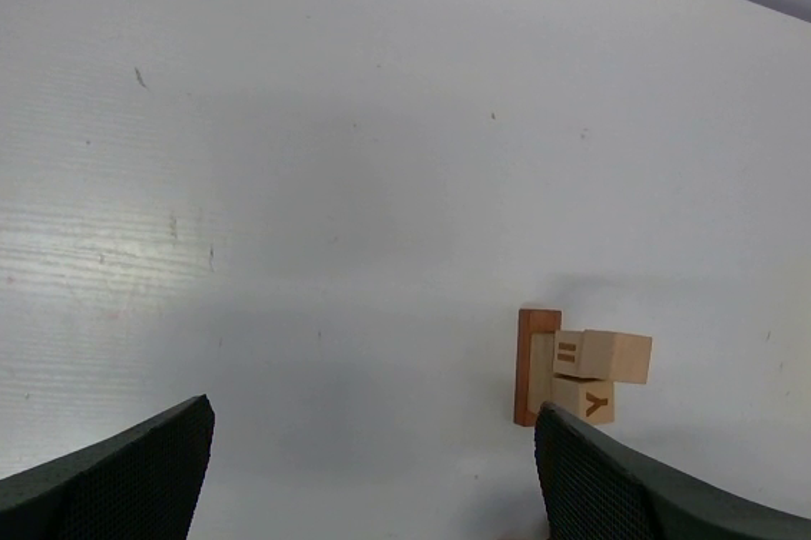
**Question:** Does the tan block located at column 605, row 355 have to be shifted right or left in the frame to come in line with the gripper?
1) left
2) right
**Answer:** 1

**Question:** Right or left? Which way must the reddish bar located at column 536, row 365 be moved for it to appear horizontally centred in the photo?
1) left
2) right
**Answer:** 1

